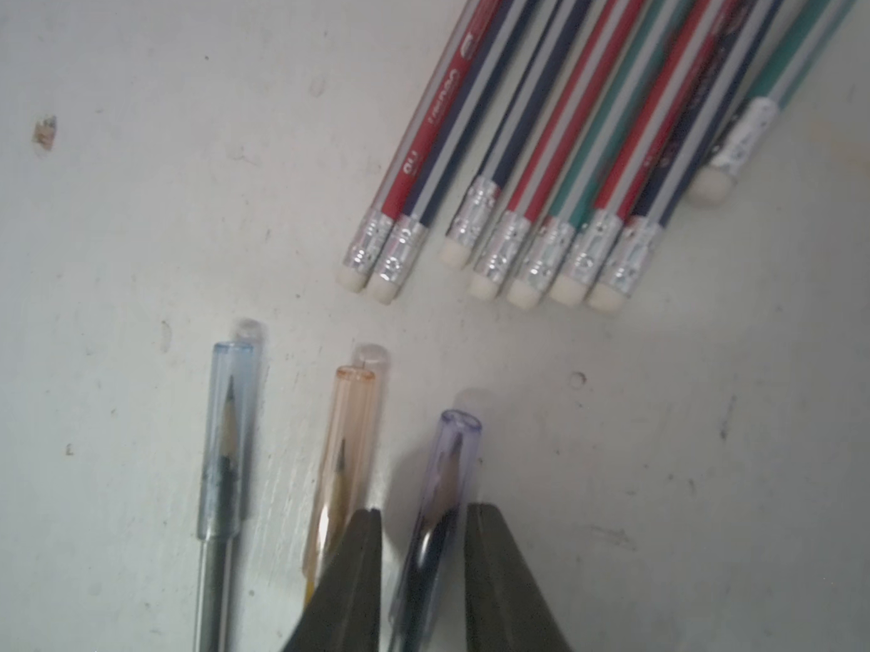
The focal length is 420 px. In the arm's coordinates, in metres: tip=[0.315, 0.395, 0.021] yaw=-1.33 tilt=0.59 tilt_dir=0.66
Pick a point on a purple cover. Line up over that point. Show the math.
Purple cover: pixel (452, 461)
Going straight down, the gripper lands at: (412, 522)
Gap right in the picture ≈ 0.010 m
Gap up in the picture ≈ 0.015 m
Picture right, in the arm's axes = (cos(yaw), sin(yaw)) = (cos(-1.33), sin(-1.33)) = (0.238, -0.971)
Picture up, in the arm's axes = (-sin(yaw), cos(yaw)) = (0.971, 0.238)
Move = gap right * picture right + gap up * picture up = 0.010 * (0.238, -0.971) + 0.015 * (0.971, 0.238) = (0.017, -0.006) m
Goal = tip + move = (0.315, 0.395) + (0.017, -0.006) = (0.332, 0.389) m
Length of the move = sqrt(0.017^2 + (-0.006)^2) = 0.018 m
Lined up before the move (within 0.02 m)? 0.018 < 0.02, so yes
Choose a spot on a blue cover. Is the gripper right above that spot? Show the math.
Blue cover: pixel (231, 408)
Going straight down, the gripper lands at: (412, 522)
Gap right in the picture ≈ -0.052 m
Gap up in the picture ≈ 0.023 m
Picture right, in the arm's axes = (cos(yaw), sin(yaw)) = (cos(-1.33), sin(-1.33)) = (0.238, -0.971)
Picture up, in the arm's axes = (-sin(yaw), cos(yaw)) = (0.971, 0.238)
Move = gap right * picture right + gap up * picture up = -0.052 * (0.238, -0.971) + 0.023 * (0.971, 0.238) = (0.010, 0.056) m
Goal = tip + move = (0.315, 0.395) + (0.010, 0.056) = (0.325, 0.451) m
Length of the move = sqrt(0.010^2 + 0.056^2) = 0.057 m
Lined up (within 0.02 m)? 0.057 >= 0.02, so no
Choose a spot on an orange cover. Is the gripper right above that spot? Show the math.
Orange cover: pixel (351, 421)
Going straight down, the gripper lands at: (412, 522)
Gap right in the picture ≈ -0.016 m
Gap up in the picture ≈ 0.022 m
Picture right, in the arm's axes = (cos(yaw), sin(yaw)) = (cos(-1.33), sin(-1.33)) = (0.238, -0.971)
Picture up, in the arm's axes = (-sin(yaw), cos(yaw)) = (0.971, 0.238)
Move = gap right * picture right + gap up * picture up = -0.016 * (0.238, -0.971) + 0.022 * (0.971, 0.238) = (0.018, 0.021) m
Goal = tip + move = (0.315, 0.395) + (0.018, 0.021) = (0.333, 0.416) m
Length of the move = sqrt(0.018^2 + 0.021^2) = 0.028 m
Lined up (within 0.02 m)? 0.028 >= 0.02, so no
